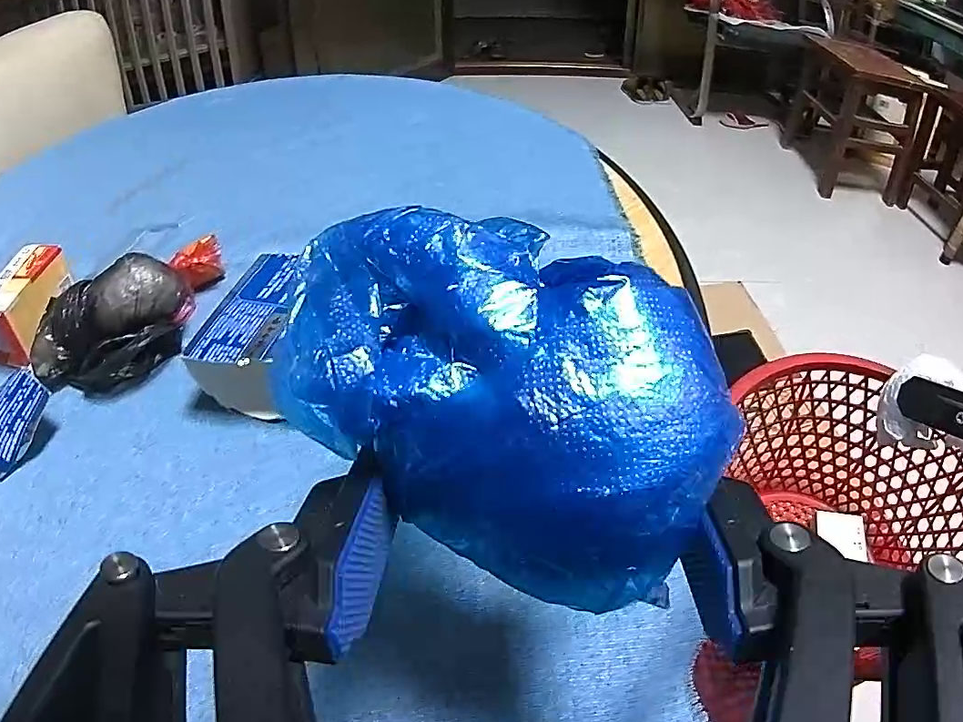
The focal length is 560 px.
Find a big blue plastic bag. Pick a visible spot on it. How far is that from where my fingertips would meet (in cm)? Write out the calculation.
Where the fingertips would meet: at (526, 433), depth ≈ 13.1 cm
Big blue plastic bag: at (520, 401), depth ≈ 8.5 cm
Ahead = object depth − fingertip depth = 8.5 − 13.1 = -4.6 cm
Right of the fingertips ≈ -0.1 cm
Down from the fingertips ≈ -1.7 cm
Distance = √(ahead² + right² + down²) = √((-4.6)² + (-0.1)² + (-1.7)²) = 4.9 cm
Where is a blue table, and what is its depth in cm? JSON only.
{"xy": [74, 528], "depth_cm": 18.9}
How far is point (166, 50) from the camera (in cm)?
171.8
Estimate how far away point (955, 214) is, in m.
1.431
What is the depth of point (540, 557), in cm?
8.6
